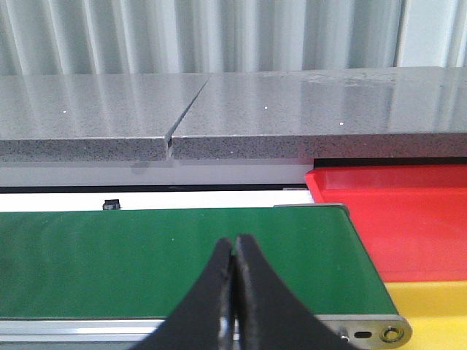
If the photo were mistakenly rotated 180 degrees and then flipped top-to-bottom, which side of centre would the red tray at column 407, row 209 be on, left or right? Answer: Left
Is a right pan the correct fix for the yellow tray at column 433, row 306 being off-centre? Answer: Yes
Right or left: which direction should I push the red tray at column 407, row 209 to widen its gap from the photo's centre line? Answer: Right
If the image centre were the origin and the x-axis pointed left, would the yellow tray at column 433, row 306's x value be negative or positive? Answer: Negative
